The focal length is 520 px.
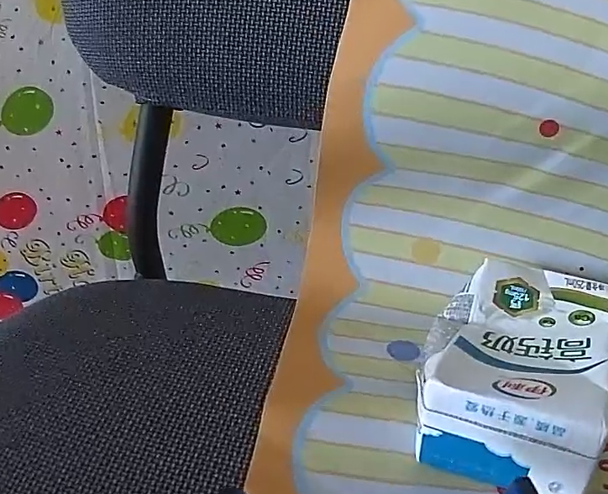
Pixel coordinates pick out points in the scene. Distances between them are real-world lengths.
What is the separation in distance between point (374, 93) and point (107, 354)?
0.161 meters

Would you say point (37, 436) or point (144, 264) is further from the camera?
point (144, 264)

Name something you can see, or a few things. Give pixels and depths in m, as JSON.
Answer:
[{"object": "white milk carton", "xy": [516, 383], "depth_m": 0.158}, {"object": "grey office chair", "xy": [41, 442], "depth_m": 0.171}, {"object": "striped cloth", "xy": [587, 81], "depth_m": 0.198}]

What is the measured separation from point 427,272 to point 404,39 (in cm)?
12.0

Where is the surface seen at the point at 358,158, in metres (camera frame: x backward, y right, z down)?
(-0.234, 0.024, -0.041)

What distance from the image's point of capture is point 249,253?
0.497m

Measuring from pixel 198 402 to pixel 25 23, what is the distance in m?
0.355

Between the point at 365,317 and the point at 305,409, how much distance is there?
71 millimetres

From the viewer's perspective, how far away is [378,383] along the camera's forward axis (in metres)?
0.211

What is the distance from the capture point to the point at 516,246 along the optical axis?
0.251 meters

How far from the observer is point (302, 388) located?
0.676 ft

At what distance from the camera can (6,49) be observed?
0.365 meters

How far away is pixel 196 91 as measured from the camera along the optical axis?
0.255 m

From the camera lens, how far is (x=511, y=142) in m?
0.218

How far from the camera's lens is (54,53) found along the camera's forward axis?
1.229 ft

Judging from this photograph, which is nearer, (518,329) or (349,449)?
(349,449)

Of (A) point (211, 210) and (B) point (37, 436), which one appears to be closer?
(B) point (37, 436)

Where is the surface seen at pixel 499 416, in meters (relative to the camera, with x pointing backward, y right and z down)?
(-0.152, 0.063, 0.054)
